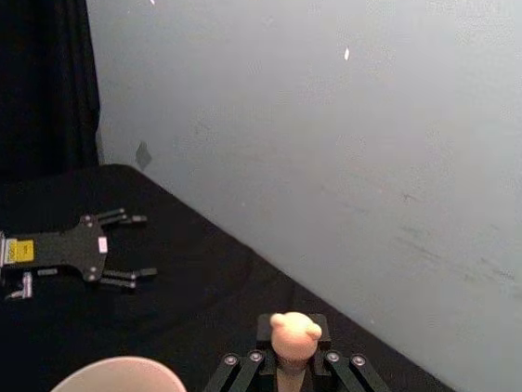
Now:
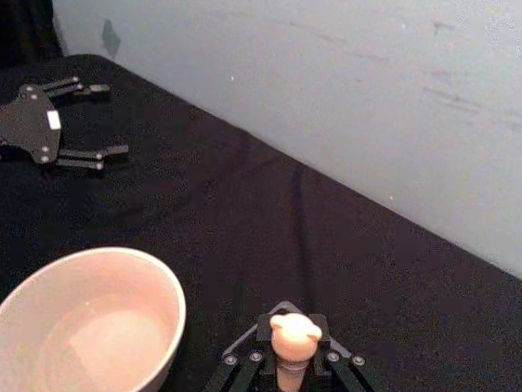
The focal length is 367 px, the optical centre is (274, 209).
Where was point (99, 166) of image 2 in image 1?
[133, 285]
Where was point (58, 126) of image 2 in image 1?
[105, 250]
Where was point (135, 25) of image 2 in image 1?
[166, 150]
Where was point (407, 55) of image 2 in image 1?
[383, 212]
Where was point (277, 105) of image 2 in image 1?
[279, 231]
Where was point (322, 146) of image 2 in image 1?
[315, 270]
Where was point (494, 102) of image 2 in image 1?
[451, 257]
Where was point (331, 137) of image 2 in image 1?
[322, 263]
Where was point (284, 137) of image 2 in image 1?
[283, 257]
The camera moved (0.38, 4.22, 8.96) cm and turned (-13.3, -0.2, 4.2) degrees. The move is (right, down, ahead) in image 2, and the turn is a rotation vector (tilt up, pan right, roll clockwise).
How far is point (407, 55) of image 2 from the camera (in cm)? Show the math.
Same point in image 1: (383, 212)
Lens distortion: small
Corrected for the turn = (383, 212) rotated by (13.3, 0.2, -4.2) degrees = (384, 117)
Disparity in y = 117 - 55 = 62 px
Pixels from centre = 117 - 209 = -92 px
Depth = (focal length * move down - pixels from centre * move ahead) / disparity = (367 * 4.22 - (-92) * 8.96) / 62 = (1548.74 - (-824.32)) / 62 = 2373.06 / 62 = 38.3 cm
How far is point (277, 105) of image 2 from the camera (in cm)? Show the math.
Same point in image 1: (279, 231)
Lens distortion: small
Corrected for the turn = (279, 231) rotated by (13.3, 0.2, -4.2) degrees = (279, 145)
Disparity in y = 145 - 105 = 40 px
Pixels from centre = 145 - 209 = -64 px
Depth = (focal length * move down - pixels from centre * move ahead) / disparity = (367 * 4.22 - (-64) * 8.96) / 40 = (1548.74 - (-573.44)) / 40 = 2122.18 / 40 = 53.1 cm
